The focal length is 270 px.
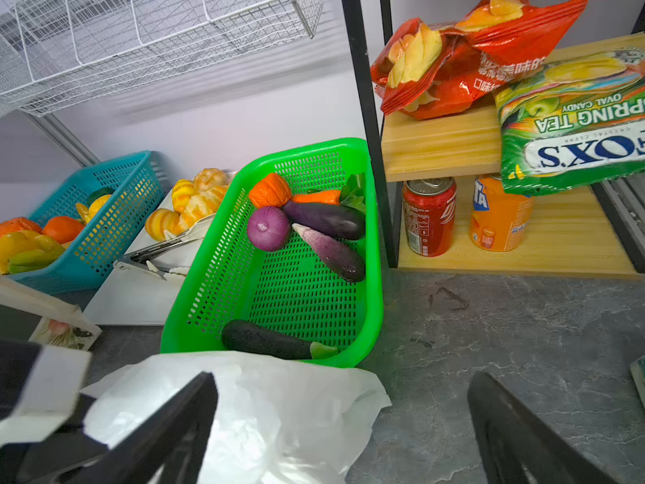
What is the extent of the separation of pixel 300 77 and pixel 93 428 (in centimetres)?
53.1

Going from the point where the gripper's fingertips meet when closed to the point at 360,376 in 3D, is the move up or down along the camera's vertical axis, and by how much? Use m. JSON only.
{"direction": "down", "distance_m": 0.063}

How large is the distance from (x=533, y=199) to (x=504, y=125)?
111mm

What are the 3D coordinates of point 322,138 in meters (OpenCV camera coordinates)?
(0.003, -0.215, 0.597)

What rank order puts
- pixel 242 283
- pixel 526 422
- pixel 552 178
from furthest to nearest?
pixel 242 283
pixel 552 178
pixel 526 422

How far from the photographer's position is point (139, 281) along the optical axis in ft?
1.852

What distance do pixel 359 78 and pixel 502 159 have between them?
13.1 centimetres

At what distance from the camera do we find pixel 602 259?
0.307 metres

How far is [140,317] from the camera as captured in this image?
50.6cm

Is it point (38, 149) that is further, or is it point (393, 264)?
point (38, 149)

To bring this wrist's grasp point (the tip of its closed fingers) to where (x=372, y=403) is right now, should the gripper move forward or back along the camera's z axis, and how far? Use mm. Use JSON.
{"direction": "forward", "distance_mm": 176}

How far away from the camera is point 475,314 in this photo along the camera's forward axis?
0.328m

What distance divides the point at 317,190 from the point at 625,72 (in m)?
0.413

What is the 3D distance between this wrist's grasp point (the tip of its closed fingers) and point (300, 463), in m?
0.133

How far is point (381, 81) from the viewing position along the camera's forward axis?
0.850ft

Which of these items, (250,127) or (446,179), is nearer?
(446,179)

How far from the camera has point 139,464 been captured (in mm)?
66

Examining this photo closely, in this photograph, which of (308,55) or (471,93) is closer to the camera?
(471,93)

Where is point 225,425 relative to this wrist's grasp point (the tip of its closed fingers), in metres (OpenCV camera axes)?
(-0.068, 0.063, 0.088)

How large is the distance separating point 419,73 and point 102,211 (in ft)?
2.130

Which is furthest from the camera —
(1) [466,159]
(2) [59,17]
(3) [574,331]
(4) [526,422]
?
(2) [59,17]

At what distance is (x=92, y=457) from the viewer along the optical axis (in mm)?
190

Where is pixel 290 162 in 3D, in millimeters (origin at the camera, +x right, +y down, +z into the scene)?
(-57, -142, 514)

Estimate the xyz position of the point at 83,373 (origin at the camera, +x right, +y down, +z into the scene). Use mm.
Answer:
(-122, 63, 151)

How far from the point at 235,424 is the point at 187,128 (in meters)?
0.646

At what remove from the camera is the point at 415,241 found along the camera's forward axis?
36.2 centimetres

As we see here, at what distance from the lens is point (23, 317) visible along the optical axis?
430 millimetres
